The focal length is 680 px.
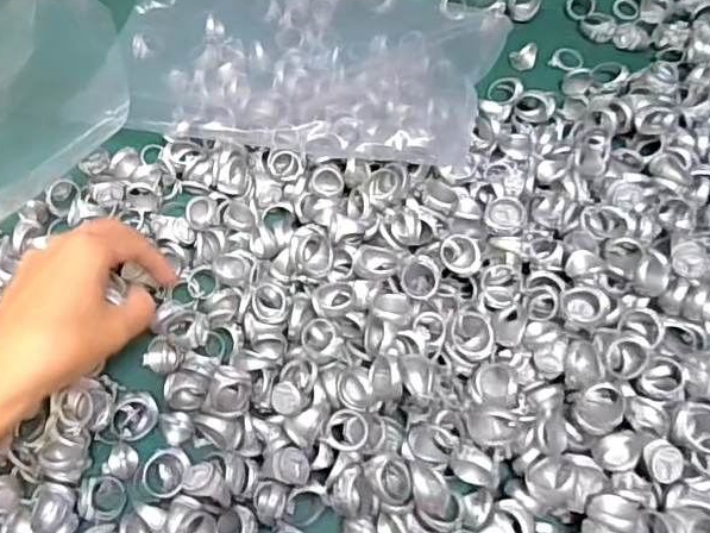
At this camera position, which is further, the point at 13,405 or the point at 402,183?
the point at 402,183

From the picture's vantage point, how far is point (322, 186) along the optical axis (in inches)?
18.40

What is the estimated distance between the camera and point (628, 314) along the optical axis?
1.478ft

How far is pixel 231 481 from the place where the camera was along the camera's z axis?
0.39 meters

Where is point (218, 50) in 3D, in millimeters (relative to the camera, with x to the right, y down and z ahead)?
(-110, -175, 524)

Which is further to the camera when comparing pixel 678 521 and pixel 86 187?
pixel 86 187

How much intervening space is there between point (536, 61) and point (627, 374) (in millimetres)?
266

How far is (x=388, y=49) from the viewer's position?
21.44 inches

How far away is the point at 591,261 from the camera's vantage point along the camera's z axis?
17.69 inches

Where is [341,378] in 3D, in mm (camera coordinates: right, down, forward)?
(-10, 64, 415)

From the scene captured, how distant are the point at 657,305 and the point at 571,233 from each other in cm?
6.4

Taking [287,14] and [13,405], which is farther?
[287,14]

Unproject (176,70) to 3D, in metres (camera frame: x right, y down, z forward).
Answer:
(-0.140, -0.154, 0.508)

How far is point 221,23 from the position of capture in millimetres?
534

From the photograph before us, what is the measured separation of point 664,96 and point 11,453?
517 mm

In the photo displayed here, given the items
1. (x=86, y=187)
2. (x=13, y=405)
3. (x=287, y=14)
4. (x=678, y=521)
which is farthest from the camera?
(x=287, y=14)

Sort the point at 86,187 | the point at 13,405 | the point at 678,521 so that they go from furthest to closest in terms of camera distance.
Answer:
the point at 86,187
the point at 678,521
the point at 13,405

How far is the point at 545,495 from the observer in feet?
1.33

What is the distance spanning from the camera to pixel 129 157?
1.551 feet

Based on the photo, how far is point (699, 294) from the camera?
0.45 meters

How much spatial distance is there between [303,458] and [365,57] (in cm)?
31.2

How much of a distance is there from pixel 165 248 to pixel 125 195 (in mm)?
53

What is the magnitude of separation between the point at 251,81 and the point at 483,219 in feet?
0.66
